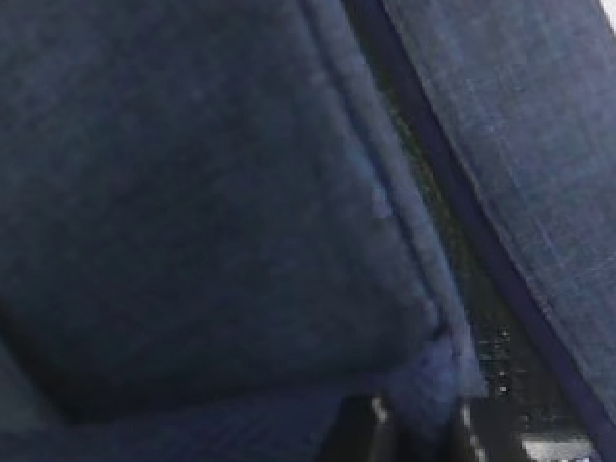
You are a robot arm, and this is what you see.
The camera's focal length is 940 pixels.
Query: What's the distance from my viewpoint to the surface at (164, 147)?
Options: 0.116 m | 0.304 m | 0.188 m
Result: 0.116 m
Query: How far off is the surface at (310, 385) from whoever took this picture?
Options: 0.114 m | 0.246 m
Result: 0.114 m
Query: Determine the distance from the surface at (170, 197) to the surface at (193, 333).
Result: 0.018 m
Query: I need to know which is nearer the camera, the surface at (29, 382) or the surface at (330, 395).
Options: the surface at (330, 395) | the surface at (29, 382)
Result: the surface at (330, 395)
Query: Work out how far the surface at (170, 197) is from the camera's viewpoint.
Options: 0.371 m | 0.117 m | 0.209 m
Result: 0.117 m
